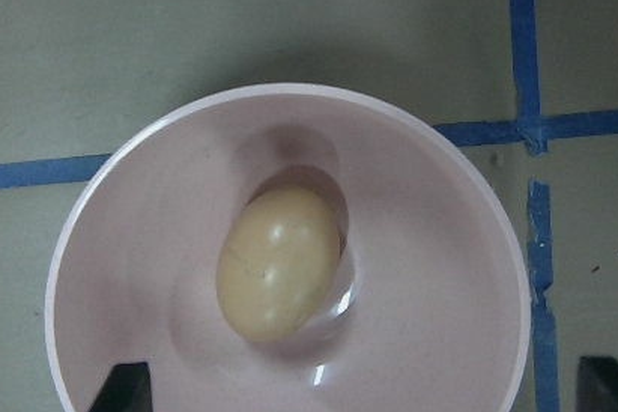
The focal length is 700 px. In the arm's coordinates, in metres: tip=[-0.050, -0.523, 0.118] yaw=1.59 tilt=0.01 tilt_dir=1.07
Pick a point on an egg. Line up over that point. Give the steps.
Egg: pixel (281, 245)
Spot straight below the gripper: (335, 255)
Offset right in the picture ≈ -0.019 m
Offset up in the picture ≈ 0.006 m
Picture right, in the arm's axes = (cos(yaw), sin(yaw)) = (cos(1.59), sin(1.59)) = (-0.019, 1.000)
Picture up, in the arm's axes = (-sin(yaw), cos(yaw)) = (-1.000, -0.019)
Move = offset right × picture right + offset up × picture up = -0.019 × (-0.019, 1.000) + 0.006 × (-1.000, -0.019) = (-0.006, -0.019) m
Target = tip + move = (-0.050, -0.523) + (-0.006, -0.019) = (-0.056, -0.542) m
Distance to move = √((-0.006)² + (-0.019)²) = 0.01992 m
Lined up already (within 0.02 m)? 0.01992 < 0.02, so yes
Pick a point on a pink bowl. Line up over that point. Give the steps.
Pink bowl: pixel (393, 390)
Spot straight below the gripper: (335, 255)
Offset right in the picture ≈ 0.019 m
Offset up in the picture ≈ -0.045 m
Picture right, in the arm's axes = (cos(yaw), sin(yaw)) = (cos(1.59), sin(1.59)) = (-0.019, 1.000)
Picture up, in the arm's axes = (-sin(yaw), cos(yaw)) = (-1.000, -0.019)
Move = offset right × picture right + offset up × picture up = 0.019 × (-0.019, 1.000) + (-0.045) × (-1.000, -0.019) = (0.045, 0.020) m
Target = tip + move = (-0.050, -0.523) + (0.045, 0.020) = (-0.005, -0.503) m
Distance to move = √(0.045² + 0.020²) = 0.049 m
Lined up already (within 0.02 m)? 0.049 ≥ 0.02, so no
